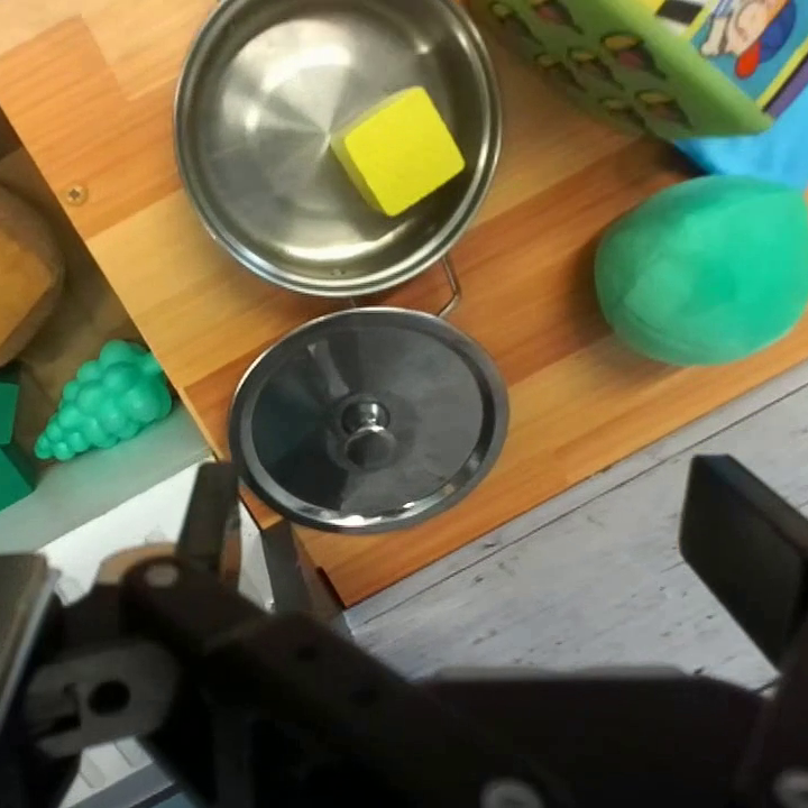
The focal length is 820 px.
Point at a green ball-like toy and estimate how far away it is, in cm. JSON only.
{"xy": [704, 269], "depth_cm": 25.0}
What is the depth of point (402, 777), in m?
0.073
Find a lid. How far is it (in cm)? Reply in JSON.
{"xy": [368, 419], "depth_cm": 29.3}
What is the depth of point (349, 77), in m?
0.266
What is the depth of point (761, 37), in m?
0.200
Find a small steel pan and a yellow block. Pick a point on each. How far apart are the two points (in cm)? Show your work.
Small steel pan: pixel (276, 214), depth ~ 27.3 cm
Yellow block: pixel (401, 152), depth ~ 25.2 cm
Offset in the image plane ~ 4.2 cm
Depth offset = 27.3 - 25.2 = 2.1 cm
Total distance = sqrt(offset in the image plane**2 + depth offset**2) = sqrt(4.2**2 + 2.1**2) = 4.7 cm
